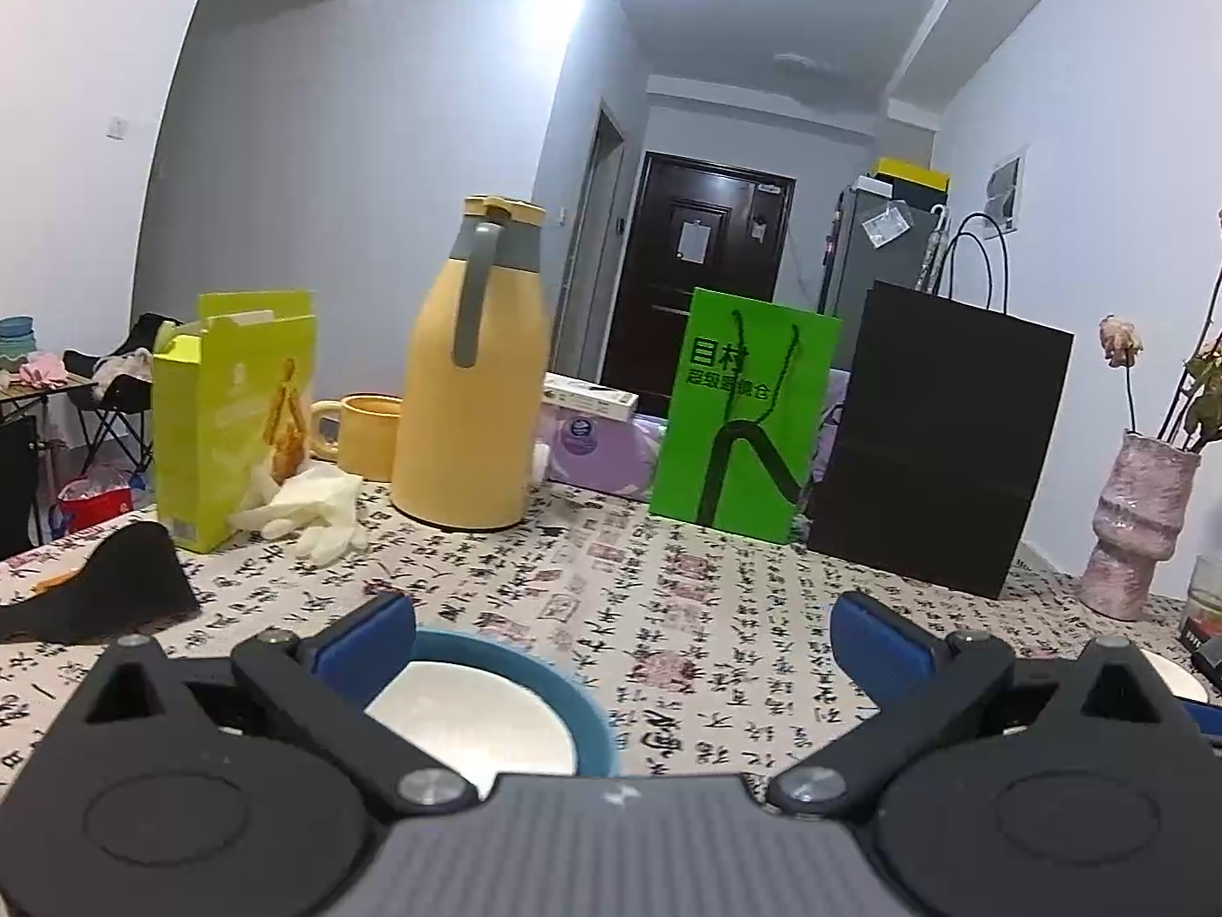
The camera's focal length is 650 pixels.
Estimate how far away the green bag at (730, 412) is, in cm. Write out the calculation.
Actual size ≈ 17.6 cm
Edges: (671, 400), (817, 432)
Apparent size = √((817 − 671)² + (432 − 400)²) = 149 px
Depth = focal length × actual size / apparent size = 650 × 17.6 / 149 = 76.8 cm
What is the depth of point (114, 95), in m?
1.681
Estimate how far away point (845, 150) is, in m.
4.545
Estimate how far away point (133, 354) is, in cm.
188.4
